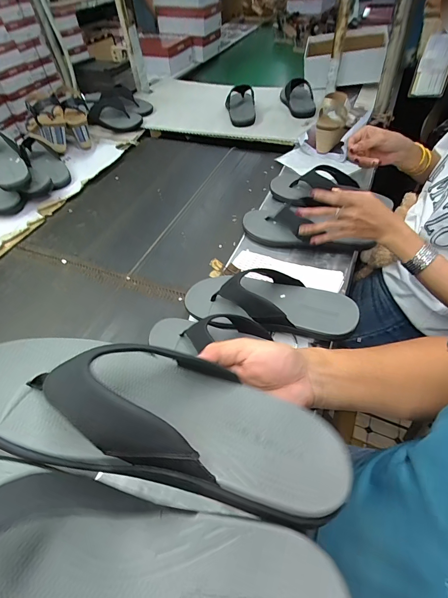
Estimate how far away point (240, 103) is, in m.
1.11
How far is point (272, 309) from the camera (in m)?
0.49
